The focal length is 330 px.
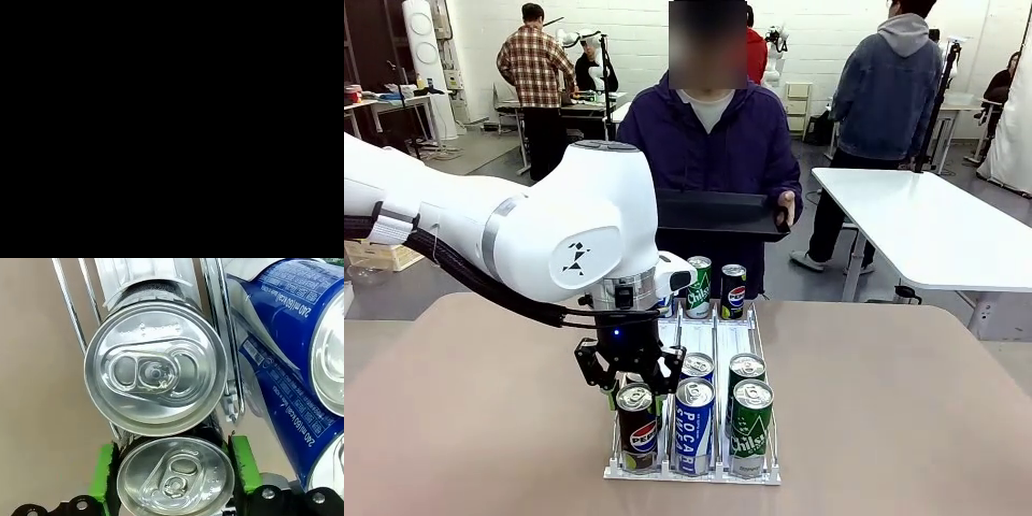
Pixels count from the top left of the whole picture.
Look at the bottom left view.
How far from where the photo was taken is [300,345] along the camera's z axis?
10.7 cm

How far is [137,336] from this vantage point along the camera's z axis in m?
0.113

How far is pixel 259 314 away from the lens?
15.0cm

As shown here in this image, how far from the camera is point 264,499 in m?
0.105

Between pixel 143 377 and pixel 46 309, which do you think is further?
pixel 46 309

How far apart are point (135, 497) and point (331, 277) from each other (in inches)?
4.64

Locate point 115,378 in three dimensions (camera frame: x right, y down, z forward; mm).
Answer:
(-20, -3, 116)

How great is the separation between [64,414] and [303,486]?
7.80 inches

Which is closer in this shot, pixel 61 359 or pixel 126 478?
pixel 126 478

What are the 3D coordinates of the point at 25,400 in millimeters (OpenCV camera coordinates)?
(-121, 12, 257)

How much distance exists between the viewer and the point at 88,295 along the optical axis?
22.4 cm

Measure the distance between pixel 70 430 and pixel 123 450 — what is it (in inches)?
5.97

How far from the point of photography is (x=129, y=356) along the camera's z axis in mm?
114

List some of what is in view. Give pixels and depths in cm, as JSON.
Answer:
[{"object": "silver-topped can", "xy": [156, 368], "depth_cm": 11.4}]

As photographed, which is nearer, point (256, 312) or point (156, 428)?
point (156, 428)

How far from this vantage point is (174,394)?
11.7 centimetres

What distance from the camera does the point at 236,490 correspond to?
0.133 meters
